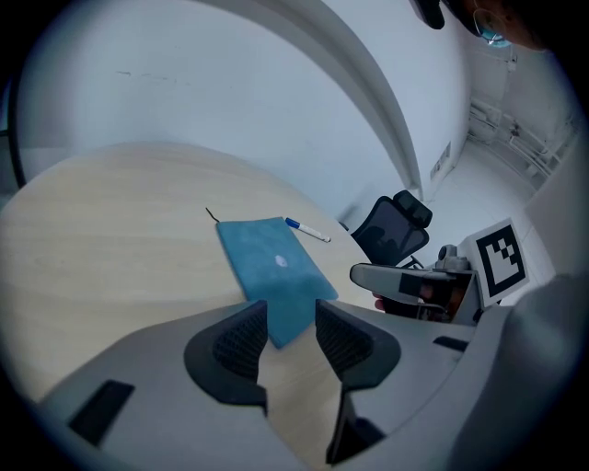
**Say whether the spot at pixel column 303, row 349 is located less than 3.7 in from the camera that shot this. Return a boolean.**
False

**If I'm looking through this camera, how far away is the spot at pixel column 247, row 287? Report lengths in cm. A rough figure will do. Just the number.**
18

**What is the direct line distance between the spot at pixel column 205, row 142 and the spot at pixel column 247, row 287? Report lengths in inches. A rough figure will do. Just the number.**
27

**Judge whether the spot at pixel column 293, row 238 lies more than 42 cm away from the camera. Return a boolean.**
False

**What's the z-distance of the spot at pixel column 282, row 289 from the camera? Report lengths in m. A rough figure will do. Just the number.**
0.20

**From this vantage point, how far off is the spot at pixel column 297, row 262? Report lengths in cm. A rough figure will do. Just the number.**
27

